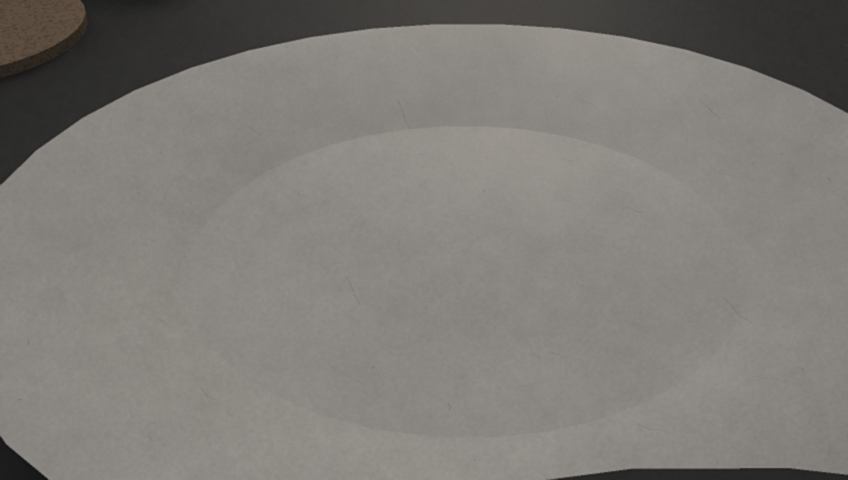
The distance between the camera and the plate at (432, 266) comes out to twenty-seven centimetres.
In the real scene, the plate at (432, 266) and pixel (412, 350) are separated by three centimetres, point to point.
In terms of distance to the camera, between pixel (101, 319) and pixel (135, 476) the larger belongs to pixel (101, 319).
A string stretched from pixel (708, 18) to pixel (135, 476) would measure twenty-eight centimetres.
